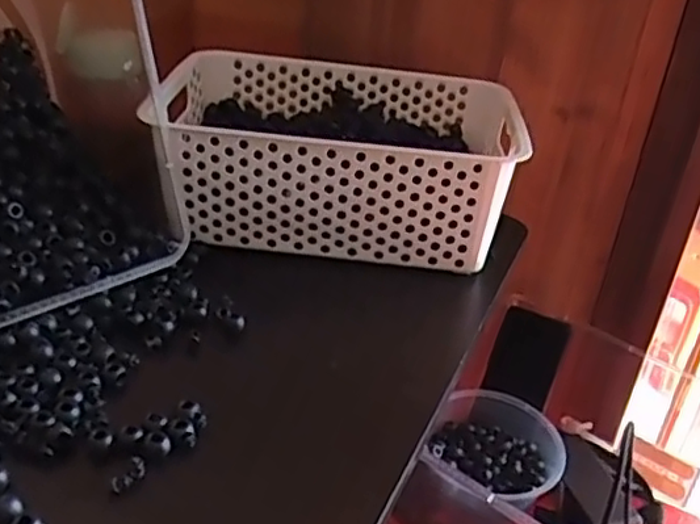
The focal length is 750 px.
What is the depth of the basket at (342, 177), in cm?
67.2
